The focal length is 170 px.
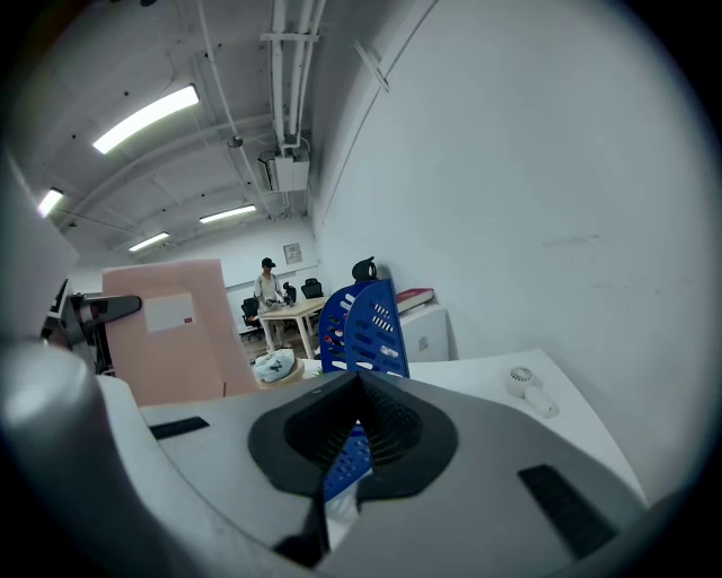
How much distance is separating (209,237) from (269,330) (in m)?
3.77

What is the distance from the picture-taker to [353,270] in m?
1.45

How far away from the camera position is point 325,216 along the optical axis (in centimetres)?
288.8

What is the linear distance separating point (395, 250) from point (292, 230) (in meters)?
4.51

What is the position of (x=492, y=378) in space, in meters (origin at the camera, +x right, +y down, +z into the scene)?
(0.351, 0.242, 0.346)

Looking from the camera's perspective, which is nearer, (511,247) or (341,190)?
(511,247)

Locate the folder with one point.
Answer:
[170,334]

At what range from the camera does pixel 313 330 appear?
140.38 inches

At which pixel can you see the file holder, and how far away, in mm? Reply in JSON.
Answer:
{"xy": [358, 327], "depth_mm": 236}

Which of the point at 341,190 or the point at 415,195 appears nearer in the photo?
the point at 415,195

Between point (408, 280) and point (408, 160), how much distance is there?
2.258 ft

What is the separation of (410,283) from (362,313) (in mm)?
870

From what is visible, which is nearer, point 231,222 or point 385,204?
point 385,204

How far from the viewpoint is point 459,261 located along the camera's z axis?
0.66 metres

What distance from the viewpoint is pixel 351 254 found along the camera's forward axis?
6.673 feet

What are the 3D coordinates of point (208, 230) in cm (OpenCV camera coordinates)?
(-429.9, -159.3, 383.9)

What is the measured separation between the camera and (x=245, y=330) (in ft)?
14.56

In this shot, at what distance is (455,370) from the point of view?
43.5 centimetres

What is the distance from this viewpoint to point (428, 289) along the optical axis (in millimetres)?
868
